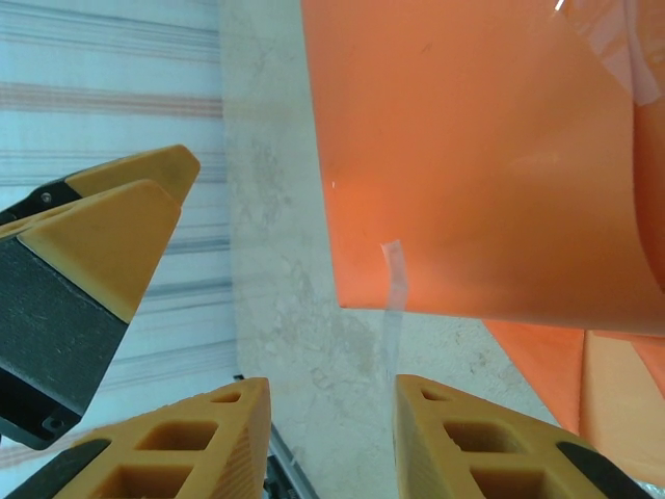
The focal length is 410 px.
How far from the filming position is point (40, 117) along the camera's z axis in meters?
0.560

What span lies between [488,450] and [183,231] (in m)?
0.657

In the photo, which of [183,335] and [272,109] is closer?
[272,109]

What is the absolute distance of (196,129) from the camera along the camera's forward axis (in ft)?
2.144

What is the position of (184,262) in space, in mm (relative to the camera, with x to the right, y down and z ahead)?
(-242, 26, 678)

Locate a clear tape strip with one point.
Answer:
[393,301]

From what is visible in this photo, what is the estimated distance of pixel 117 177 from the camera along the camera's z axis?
20.8cm

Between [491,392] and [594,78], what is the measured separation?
0.164 metres

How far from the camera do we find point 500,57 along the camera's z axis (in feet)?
0.286

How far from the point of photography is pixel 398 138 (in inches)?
4.90

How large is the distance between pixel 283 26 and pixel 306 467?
457 millimetres

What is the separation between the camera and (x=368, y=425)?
12.24 inches

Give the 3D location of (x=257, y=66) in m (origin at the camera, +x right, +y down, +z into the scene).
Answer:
(-0.084, -0.207, 0.467)

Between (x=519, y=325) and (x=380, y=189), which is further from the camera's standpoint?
(x=519, y=325)

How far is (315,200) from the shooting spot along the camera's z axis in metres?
0.359

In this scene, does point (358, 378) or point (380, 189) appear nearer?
point (380, 189)

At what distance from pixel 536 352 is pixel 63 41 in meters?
0.681

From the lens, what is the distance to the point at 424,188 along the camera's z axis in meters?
0.115
